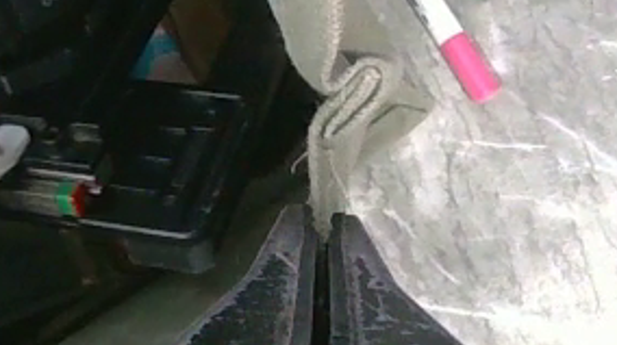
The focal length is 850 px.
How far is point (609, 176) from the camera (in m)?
0.365
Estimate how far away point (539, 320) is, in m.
0.370
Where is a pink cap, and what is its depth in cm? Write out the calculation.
Pixel: (459, 50)
Opposite edges: (450, 37), (490, 97)
Apparent size = √((490 − 450)² + (97 − 37)²) = 72 px
Physical size ≈ 3.1 cm
Depth = focal length × physical size ÷ apparent size = 850 × 3.1 ÷ 72 = 36.6 cm
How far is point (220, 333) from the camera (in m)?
0.090
